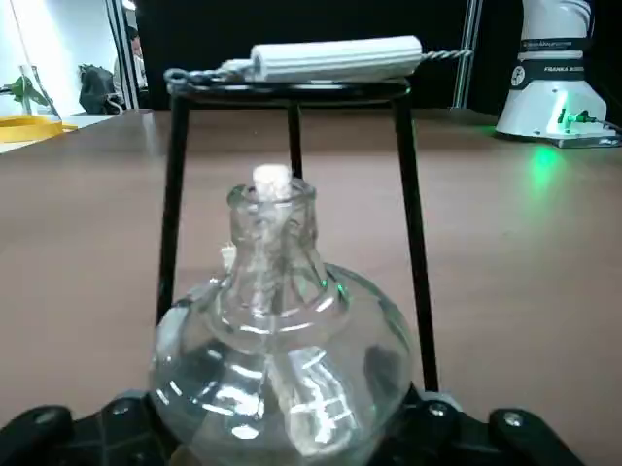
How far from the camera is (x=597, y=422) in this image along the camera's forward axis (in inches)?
5.99

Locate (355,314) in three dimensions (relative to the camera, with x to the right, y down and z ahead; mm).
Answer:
(13, 23, 115)

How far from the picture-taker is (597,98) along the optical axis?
70.6 cm

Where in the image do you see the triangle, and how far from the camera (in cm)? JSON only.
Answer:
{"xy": [335, 57], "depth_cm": 9.8}

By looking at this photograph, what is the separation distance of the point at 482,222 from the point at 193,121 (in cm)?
87.4

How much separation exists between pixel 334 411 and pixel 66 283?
22.8 cm

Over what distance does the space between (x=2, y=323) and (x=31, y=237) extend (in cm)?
13.4

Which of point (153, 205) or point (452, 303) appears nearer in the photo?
point (452, 303)

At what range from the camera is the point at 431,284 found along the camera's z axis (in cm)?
25.1

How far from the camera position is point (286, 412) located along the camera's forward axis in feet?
0.32

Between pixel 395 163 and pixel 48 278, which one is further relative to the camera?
pixel 395 163

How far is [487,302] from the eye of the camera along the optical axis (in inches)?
9.10

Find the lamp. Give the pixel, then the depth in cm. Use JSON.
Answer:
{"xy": [280, 359], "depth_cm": 10.3}

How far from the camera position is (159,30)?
1.19m

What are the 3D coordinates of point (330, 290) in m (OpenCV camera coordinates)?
(0.006, 0.016, 0.115)

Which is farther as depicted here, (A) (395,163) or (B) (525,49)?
(B) (525,49)

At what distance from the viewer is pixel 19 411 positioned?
157 mm

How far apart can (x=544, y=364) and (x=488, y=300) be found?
0.06m

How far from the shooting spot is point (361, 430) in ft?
0.33
